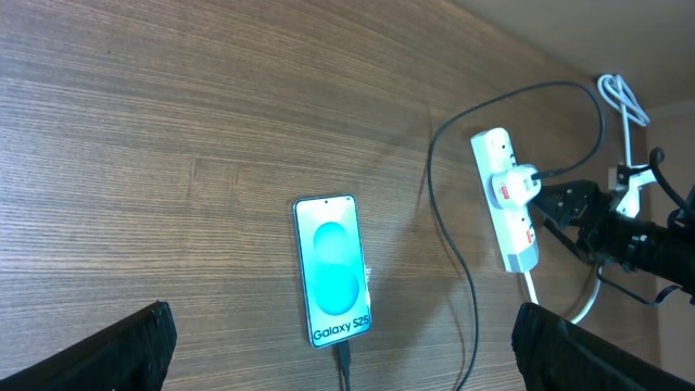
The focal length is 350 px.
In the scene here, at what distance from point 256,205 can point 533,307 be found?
0.921 feet

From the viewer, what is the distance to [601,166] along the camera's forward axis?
691 mm

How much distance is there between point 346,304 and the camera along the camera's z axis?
363 millimetres

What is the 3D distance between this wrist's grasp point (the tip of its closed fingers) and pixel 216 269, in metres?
0.24

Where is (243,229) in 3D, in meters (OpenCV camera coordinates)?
(-0.096, 0.030, 0.325)

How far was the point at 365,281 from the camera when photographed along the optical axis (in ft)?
1.24

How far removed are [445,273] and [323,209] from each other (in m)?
0.19

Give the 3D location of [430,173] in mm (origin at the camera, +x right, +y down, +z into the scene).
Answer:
(106, -30, 452)

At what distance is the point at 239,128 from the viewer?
333 millimetres

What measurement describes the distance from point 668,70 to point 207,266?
0.88 meters

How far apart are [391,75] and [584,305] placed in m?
0.53

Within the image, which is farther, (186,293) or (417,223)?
(417,223)

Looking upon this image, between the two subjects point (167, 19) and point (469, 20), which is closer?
point (167, 19)

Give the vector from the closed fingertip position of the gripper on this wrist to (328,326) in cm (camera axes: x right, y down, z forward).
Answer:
(-1.9, 9.6, 25.7)

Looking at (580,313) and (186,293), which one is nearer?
(186,293)

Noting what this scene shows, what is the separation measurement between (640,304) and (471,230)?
53.1 centimetres

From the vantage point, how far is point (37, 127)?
0.841ft

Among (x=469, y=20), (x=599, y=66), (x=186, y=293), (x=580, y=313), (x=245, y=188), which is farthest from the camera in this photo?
(x=599, y=66)

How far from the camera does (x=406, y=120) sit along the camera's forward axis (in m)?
0.44

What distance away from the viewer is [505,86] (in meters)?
0.55

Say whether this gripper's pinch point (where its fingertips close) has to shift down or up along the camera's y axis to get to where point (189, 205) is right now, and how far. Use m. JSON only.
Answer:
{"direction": "up", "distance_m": 0.026}

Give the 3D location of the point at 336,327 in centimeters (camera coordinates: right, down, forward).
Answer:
(-1.2, 13.2, 35.5)

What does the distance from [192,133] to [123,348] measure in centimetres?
26.9

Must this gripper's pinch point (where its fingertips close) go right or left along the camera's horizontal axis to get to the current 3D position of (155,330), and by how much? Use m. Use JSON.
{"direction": "left", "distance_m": 0.046}

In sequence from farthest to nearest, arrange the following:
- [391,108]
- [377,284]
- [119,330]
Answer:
[391,108] → [377,284] → [119,330]

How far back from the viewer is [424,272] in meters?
0.43

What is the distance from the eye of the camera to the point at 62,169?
0.857 ft
